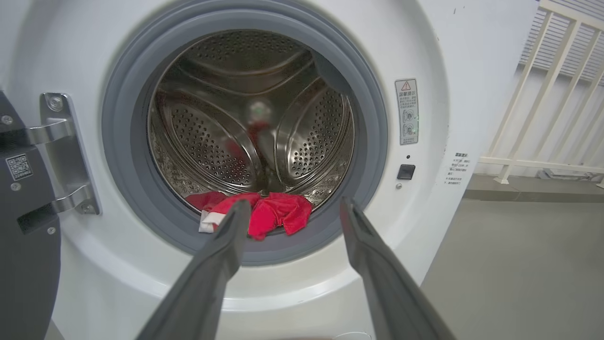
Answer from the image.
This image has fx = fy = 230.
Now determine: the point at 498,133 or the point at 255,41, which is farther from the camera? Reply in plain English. Comparing how far the point at 498,133 and the point at 255,41 are from the camera, the farther is the point at 498,133.
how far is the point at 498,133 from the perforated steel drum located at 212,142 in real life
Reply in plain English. The segment joining the perforated steel drum located at 212,142 and the point at 498,133 has a length of 164.7 centimeters.
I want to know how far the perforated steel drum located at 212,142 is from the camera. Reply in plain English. The camera is separated from the perforated steel drum located at 212,142 by 62.9 centimeters.
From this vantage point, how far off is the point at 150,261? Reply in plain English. The range from the camera to the point at 150,261 is 31.8 centimeters.
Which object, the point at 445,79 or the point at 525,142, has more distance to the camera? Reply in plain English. Of the two, the point at 445,79 and the point at 525,142, the farther is the point at 525,142.
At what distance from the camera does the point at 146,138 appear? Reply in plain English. Seen from the camera, the point at 146,138 lies at a depth of 28.3 centimeters.
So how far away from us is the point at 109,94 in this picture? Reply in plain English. The photo places the point at 109,94 at a depth of 22.2 centimeters.
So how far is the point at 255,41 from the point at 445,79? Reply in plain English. A straight line from the point at 255,41 to the point at 445,79 would be 42.2 centimeters long.
